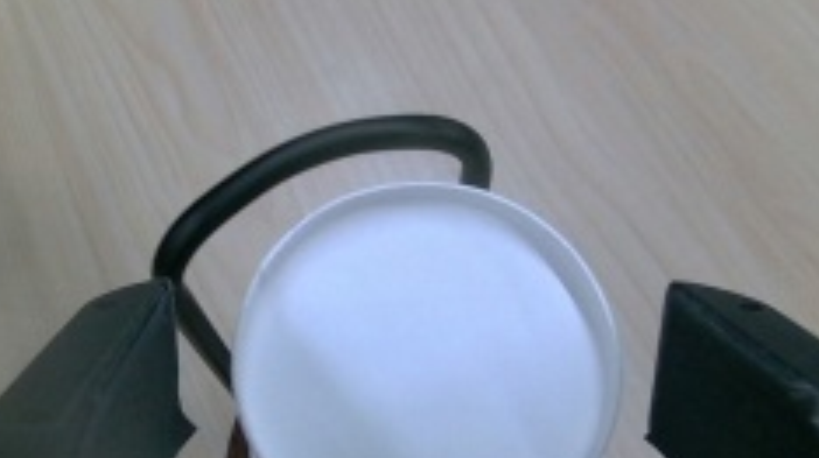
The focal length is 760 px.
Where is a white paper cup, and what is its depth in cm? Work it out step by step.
Location: (425, 361)
Endpoints: (239, 395), (617, 395)
Size in the image = 617 − 239 = 378 px
Real size ≈ 5.2 cm
Distance = focal length × real size ÷ size in the image = 760 × 5.2 ÷ 378 = 10.5 cm
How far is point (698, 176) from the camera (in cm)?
27.2
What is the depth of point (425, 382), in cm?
10.6
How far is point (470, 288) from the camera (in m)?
0.11
